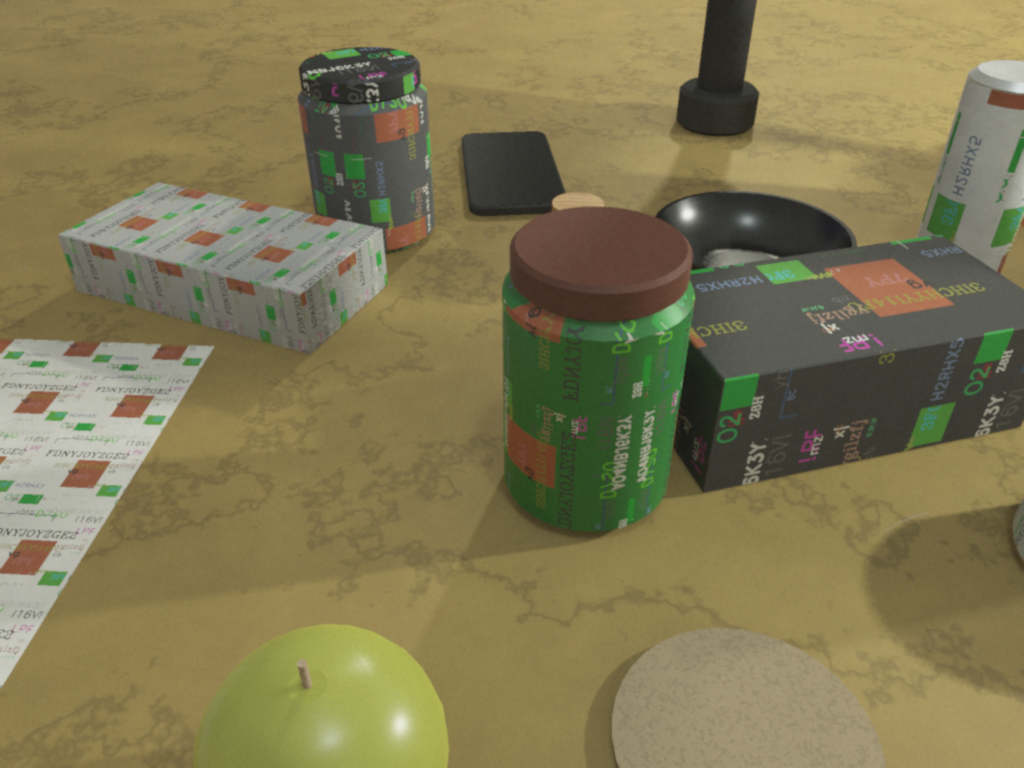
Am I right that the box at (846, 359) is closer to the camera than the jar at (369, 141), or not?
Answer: Yes.
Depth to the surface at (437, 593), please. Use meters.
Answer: ~0.345 m.
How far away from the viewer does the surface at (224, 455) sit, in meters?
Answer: ~0.414 m.
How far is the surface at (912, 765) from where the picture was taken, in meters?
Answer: ~0.286 m.
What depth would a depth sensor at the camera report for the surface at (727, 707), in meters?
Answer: ~0.299 m.
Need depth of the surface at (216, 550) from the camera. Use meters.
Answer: ~0.364 m.
